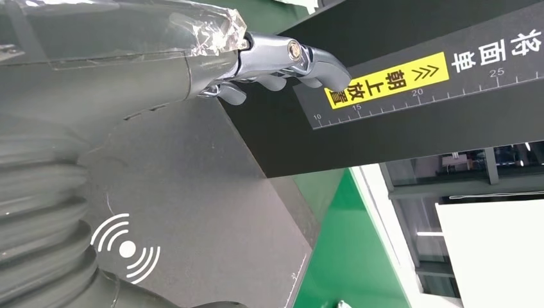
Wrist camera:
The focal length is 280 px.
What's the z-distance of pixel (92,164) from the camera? The depth is 19.3 centimeters.
